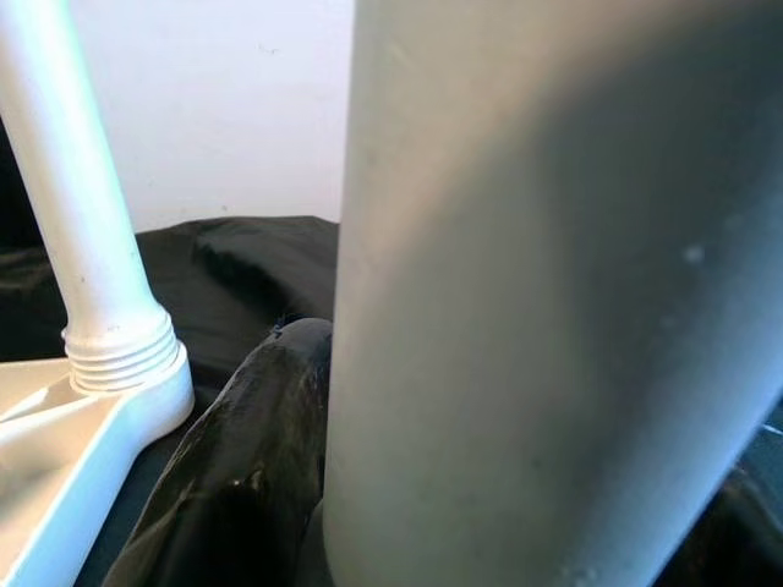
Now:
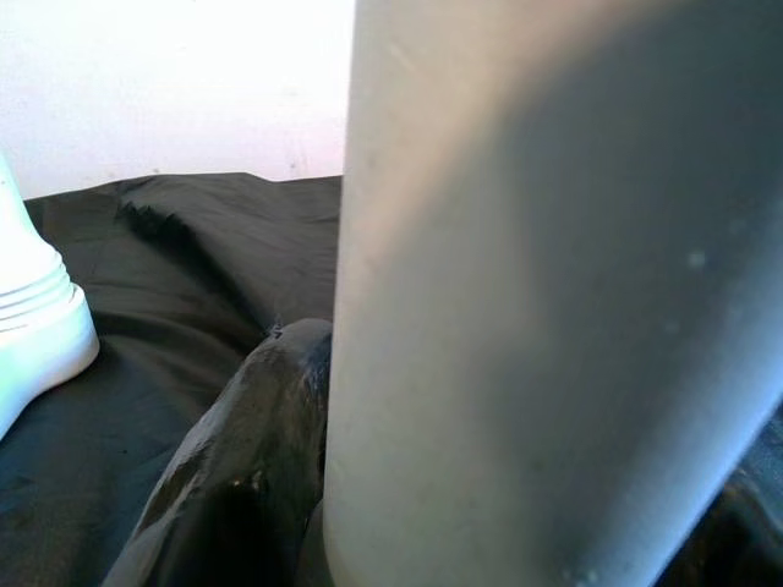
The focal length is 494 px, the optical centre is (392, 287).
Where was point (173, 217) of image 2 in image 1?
[250, 262]
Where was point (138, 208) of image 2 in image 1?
[217, 252]
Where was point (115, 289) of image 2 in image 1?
[202, 337]
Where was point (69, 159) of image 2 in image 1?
[144, 195]
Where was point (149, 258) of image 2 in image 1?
[231, 305]
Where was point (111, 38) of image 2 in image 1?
[193, 84]
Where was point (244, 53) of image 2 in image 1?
[314, 98]
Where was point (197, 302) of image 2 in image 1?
hidden
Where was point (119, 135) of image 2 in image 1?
[192, 173]
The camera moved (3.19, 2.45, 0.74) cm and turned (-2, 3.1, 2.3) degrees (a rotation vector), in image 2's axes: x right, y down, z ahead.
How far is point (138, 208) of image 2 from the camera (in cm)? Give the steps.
In image 1: (217, 252)
Lens distortion: small
Corrected for the turn = (217, 252) rotated by (2, -3.1, -2.3) degrees = (184, 241)
Parallax in x = 184 − 138 = 46 px
Pixels from centre = 184 − 392 = -208 px
Depth = (focal length × move right − pixels from centre × move ahead) ÷ parallax = (494 × 3.19 − (-208) × 0.74) ÷ 46 = (1575.86 − (-153.92)) ÷ 46 = 1729.78 ÷ 46 = 37.6 cm
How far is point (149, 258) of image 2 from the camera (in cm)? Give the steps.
In image 1: (231, 305)
Lens distortion: small
Corrected for the turn = (231, 305) rotated by (2, -3.1, -2.3) degrees = (202, 295)
Parallax in x = 202 − 149 = 53 px
Pixels from centre = 202 − 392 = -190 px
Depth = (focal length × move right − pixels from centre × move ahead) ÷ parallax = (494 × 3.19 − (-190) × 0.74) ÷ 53 = (1575.86 − (-140.6)) ÷ 53 = 1716.46 ÷ 53 = 32.4 cm
